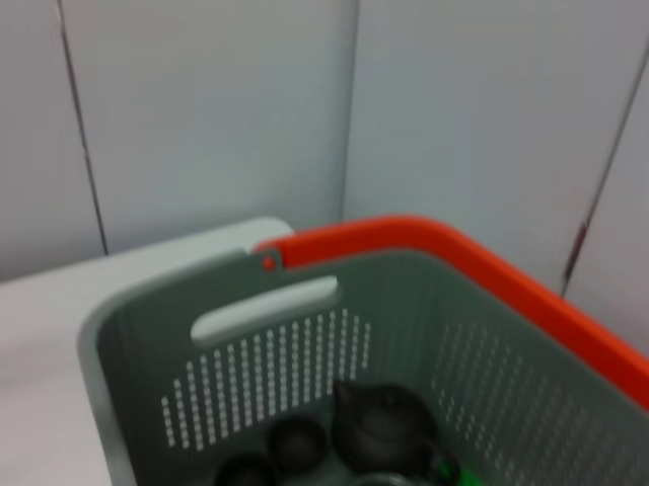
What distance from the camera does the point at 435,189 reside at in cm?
66.0

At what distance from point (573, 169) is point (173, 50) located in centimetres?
39.5

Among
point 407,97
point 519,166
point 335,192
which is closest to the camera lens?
point 519,166

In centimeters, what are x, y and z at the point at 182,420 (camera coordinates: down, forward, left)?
(12.1, 42.7, 10.3)

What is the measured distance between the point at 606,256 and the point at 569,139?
0.099m

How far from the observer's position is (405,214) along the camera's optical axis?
0.722 m

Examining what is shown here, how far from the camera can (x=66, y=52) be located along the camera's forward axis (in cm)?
57.3

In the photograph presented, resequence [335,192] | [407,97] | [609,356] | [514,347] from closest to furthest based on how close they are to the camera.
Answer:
[609,356] < [514,347] < [407,97] < [335,192]

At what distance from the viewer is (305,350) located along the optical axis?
46.1 centimetres

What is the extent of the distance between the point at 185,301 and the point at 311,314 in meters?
0.104

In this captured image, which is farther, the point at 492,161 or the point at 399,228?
the point at 492,161

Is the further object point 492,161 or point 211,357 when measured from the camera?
point 492,161

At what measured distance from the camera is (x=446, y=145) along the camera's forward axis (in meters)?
0.625

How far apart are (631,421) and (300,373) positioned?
0.746 feet

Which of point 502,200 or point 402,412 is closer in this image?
point 402,412

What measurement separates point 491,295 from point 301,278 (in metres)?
0.126

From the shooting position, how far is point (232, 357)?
16.74 inches

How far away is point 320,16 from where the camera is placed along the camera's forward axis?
66.9 cm

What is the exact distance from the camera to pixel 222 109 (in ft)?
2.224

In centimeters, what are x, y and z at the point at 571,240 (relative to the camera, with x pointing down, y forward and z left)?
(-0.5, 51.8, -20.1)

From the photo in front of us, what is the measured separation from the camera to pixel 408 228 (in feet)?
1.414

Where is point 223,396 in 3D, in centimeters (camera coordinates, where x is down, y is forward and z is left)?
(10.7, 43.8, 7.6)

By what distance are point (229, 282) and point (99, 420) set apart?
124mm
